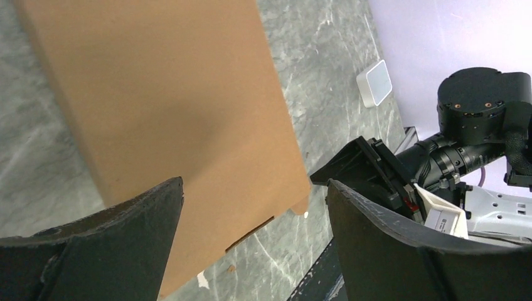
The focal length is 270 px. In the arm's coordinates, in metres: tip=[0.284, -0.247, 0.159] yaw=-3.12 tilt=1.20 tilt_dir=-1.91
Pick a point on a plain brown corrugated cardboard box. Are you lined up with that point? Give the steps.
Plain brown corrugated cardboard box: at (159, 68)
Going straight down, the gripper lands at: (186, 187)
Gap right in the image ≈ -0.030 m
Gap up in the image ≈ 0.087 m
Image right, in the arm's axes = (cos(yaw), sin(yaw)) = (cos(-3.12), sin(-3.12)) = (-1.000, -0.022)
Image up, in the arm's axes = (-sin(yaw), cos(yaw)) = (0.022, -1.000)
Move = gap right × image right + gap up × image up = -0.030 × (-1.000, -0.022) + 0.087 × (0.022, -1.000) = (0.032, -0.086) m
Target = tip + move = (0.284, -0.247) + (0.032, -0.086) = (0.316, -0.333) m
Length of the move = √(0.032² + (-0.086)²) = 0.092 m
Lined up (within 0.02 m)? 0.092 ≥ 0.02, so no
